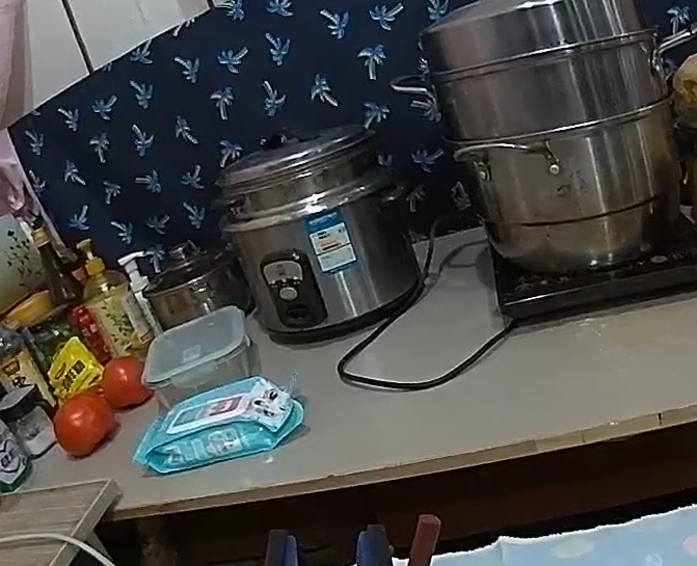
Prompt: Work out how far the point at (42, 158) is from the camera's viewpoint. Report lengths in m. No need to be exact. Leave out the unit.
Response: 1.18

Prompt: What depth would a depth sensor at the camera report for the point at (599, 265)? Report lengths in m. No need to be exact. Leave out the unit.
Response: 0.71

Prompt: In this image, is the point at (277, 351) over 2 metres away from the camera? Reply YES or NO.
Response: NO

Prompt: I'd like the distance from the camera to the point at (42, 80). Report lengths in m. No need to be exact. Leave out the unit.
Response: 1.21

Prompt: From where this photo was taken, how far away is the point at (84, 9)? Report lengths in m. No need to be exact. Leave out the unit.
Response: 1.15

